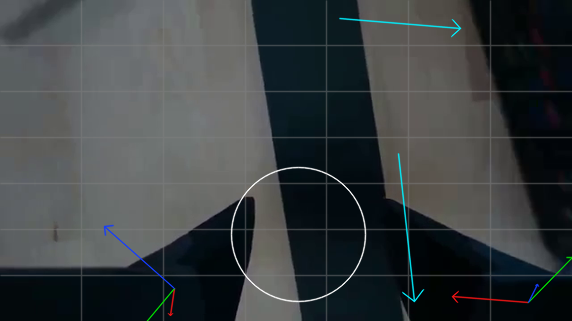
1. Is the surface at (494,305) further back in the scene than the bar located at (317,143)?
nope
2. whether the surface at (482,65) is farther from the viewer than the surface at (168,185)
nope
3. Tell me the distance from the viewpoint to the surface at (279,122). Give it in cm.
roughly 15.1 centimetres
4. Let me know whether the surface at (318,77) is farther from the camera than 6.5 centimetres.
yep
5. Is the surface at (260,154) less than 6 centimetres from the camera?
nope
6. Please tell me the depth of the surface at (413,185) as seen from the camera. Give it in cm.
roughly 14.4 centimetres
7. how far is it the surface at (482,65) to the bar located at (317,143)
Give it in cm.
roughly 8.6 centimetres
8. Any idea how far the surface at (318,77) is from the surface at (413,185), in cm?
roughly 7.2 centimetres
